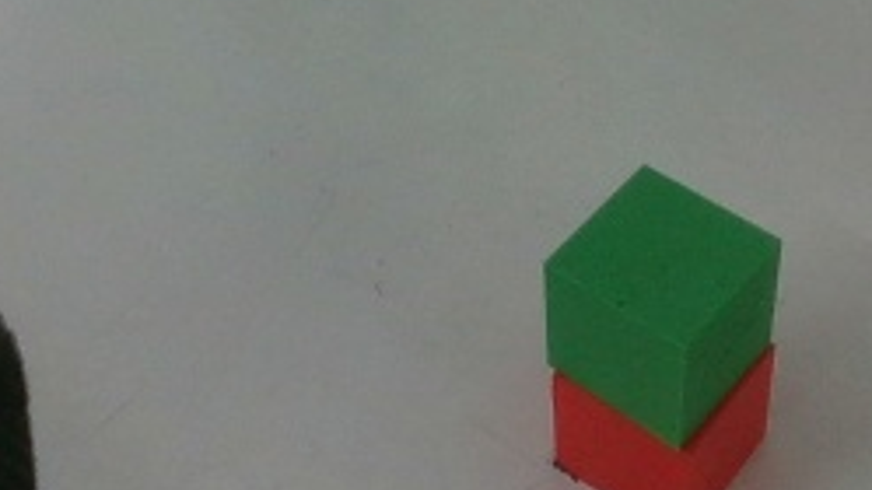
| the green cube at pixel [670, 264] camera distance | 46 cm. |
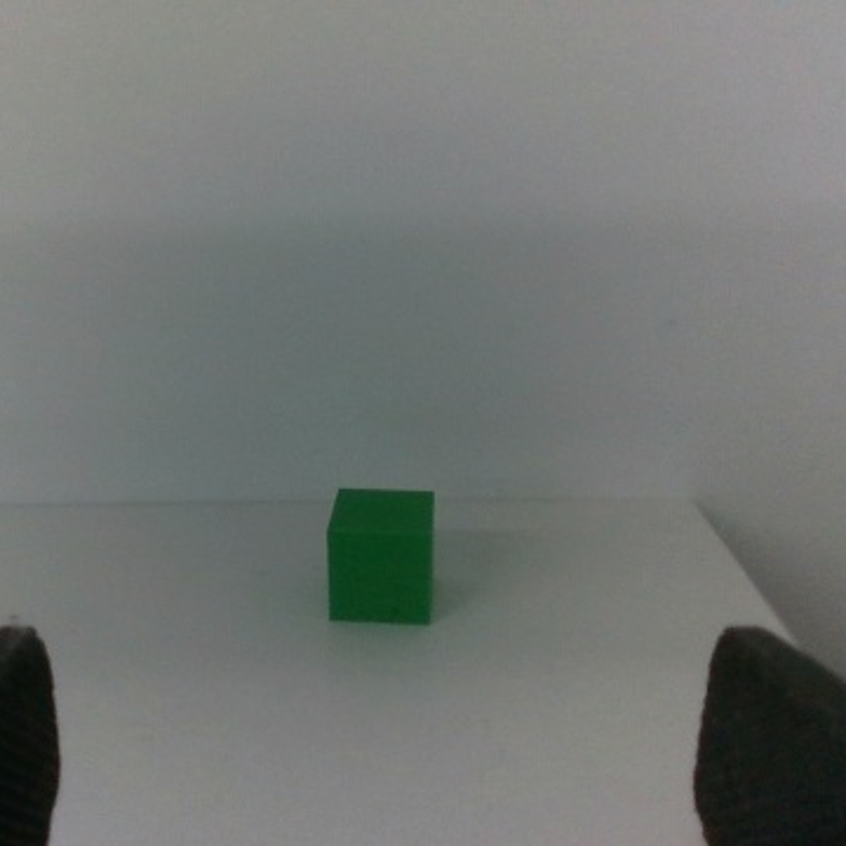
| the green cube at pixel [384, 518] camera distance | 54 cm. |
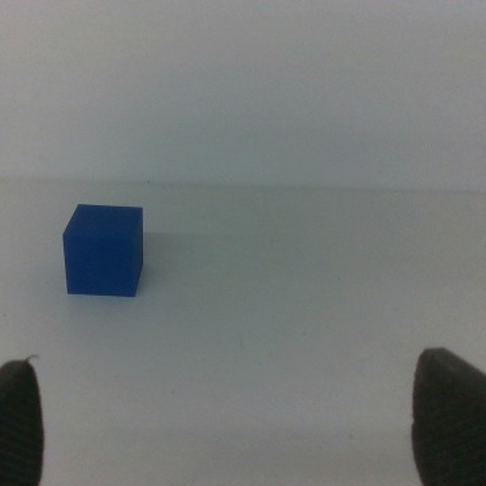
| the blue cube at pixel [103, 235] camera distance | 43 cm. |
